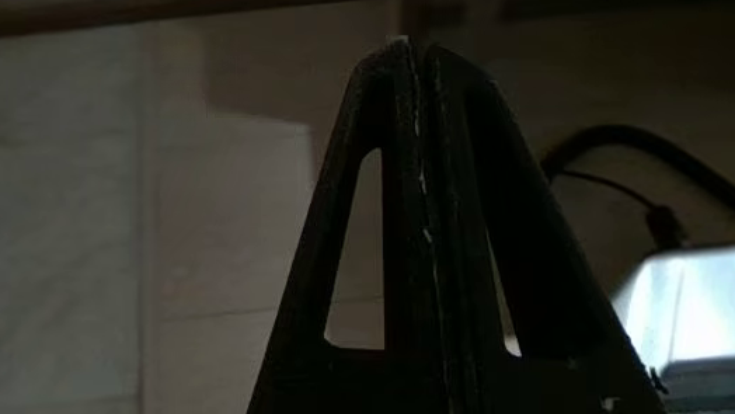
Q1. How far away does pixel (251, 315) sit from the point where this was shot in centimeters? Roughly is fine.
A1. 107 centimetres, roughly.

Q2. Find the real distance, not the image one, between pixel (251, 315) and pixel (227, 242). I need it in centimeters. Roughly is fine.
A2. The distance is about 9 centimetres.

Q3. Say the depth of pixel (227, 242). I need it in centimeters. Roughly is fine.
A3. 110 centimetres or so.

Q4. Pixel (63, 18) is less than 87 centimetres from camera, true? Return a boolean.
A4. False

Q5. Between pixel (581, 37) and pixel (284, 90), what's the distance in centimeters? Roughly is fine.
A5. The distance is about 38 centimetres.

